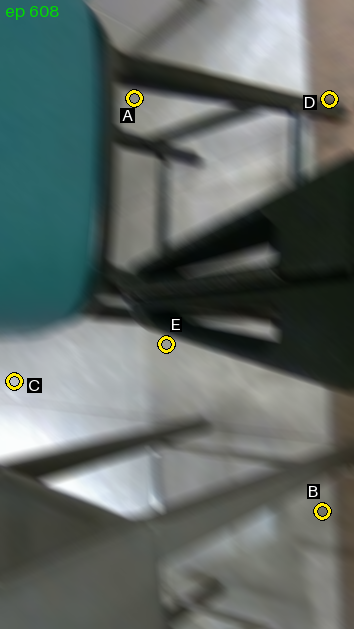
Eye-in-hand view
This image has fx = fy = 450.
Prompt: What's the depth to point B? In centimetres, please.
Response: approximately 85.9 centimetres

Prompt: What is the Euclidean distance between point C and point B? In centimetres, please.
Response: approximately 135.1 centimetres

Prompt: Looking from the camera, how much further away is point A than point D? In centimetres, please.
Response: approximately 41.7 centimetres

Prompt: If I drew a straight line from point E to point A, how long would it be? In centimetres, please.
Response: approximately 70.0 centimetres

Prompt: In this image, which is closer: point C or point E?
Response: point E

